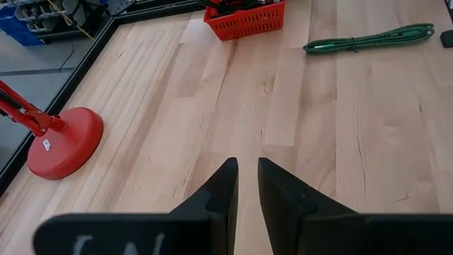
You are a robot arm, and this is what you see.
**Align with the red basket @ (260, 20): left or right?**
right

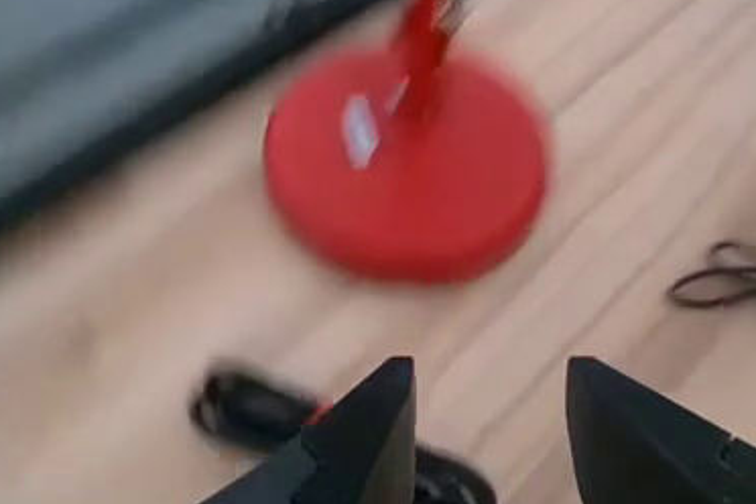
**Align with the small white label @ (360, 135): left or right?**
left

